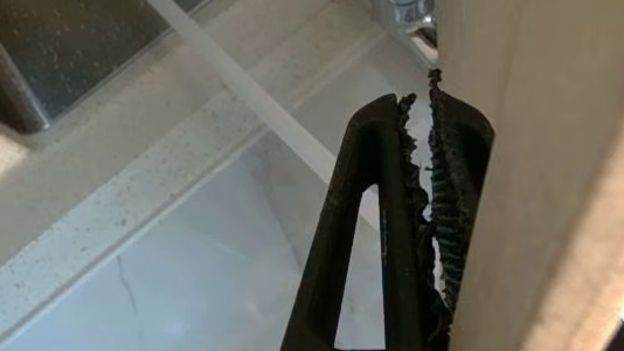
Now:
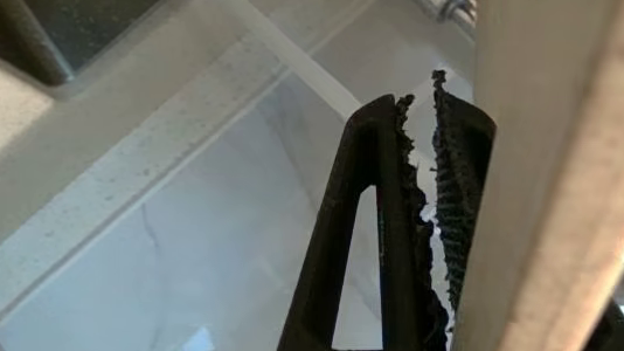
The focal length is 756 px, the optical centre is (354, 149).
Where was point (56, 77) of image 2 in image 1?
[32, 125]
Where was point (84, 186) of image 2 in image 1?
[58, 235]
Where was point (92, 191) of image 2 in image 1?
[66, 241]
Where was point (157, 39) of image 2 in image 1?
[139, 87]
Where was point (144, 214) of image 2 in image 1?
[119, 267]
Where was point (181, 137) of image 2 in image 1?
[162, 187]
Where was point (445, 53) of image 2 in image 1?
hidden
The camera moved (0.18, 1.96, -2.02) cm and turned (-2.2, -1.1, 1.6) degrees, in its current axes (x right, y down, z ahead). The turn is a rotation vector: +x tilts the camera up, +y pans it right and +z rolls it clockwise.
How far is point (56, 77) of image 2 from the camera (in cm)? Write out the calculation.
Same point in image 1: (32, 125)
Lens distortion: small
Without the rotation = (32, 125) rotated by (2.2, 1.1, -1.6) degrees = (48, 105)
Parallax in y = 105 − 77 = 28 px
Pixels from centre = 105 − 149 = -44 px
Depth = (focal length × move down − pixels from centre × move ahead) / parallax = (756 × 1.96 − (-44) × (-2.02)) / 28 = (1481.76 − 88.88) / 28 = 1392.88 / 28 = 49.7 cm
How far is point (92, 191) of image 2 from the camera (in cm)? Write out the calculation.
Same point in image 1: (66, 241)
Lens distortion: small
Without the rotation = (66, 241) rotated by (2.2, 1.1, -1.6) degrees = (86, 219)
Parallax in y = 219 − 191 = 28 px
Pixels from centre = 219 − 149 = 70 px
Depth = (focal length × move down − pixels from centre × move ahead) / parallax = (756 × 1.96 − 70 × (-2.02)) / 28 = (1481.76 − (-141.4)) / 28 = 1623.16 / 28 = 58.0 cm
